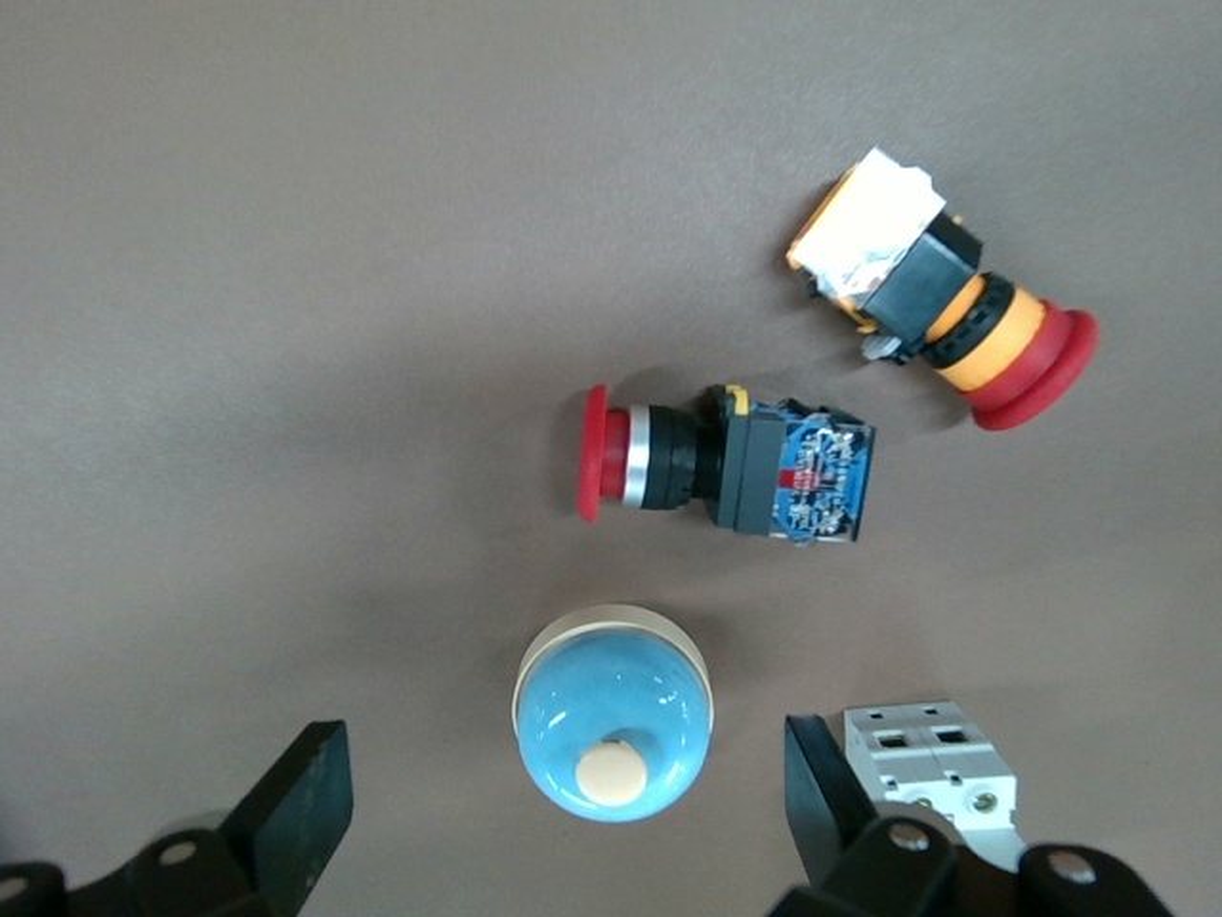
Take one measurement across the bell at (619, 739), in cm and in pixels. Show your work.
True size ≈ 6.3 cm
Edge pixels: (587, 608), (639, 819)
Apparent size = sqrt((639 - 587)^2 + (819 - 608)^2) = 217 px
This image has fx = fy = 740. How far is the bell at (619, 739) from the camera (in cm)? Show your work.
Distance = focal length * true size / apparent size = 740 * 6.3 / 217 = 21.5 cm
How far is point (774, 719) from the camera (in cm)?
24.5
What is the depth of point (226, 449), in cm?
22.9
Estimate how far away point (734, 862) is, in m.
0.259
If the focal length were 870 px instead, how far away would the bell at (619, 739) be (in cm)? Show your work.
Distance = focal length * true size / apparent size = 870 * 6.3 / 217 = 25.3 cm
